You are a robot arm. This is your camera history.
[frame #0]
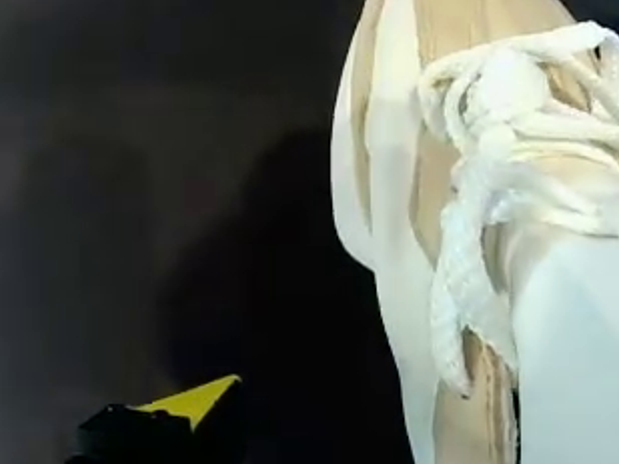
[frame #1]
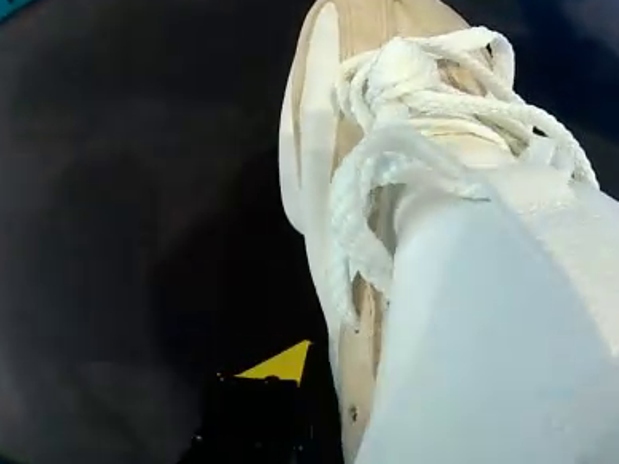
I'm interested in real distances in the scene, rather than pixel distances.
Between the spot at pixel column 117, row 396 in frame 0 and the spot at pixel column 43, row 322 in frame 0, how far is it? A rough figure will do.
5 centimetres

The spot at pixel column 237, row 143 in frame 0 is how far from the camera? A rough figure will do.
17 centimetres

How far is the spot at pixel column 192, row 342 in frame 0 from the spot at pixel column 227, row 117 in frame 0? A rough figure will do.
9 centimetres

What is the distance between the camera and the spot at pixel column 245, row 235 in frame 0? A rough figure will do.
17 centimetres

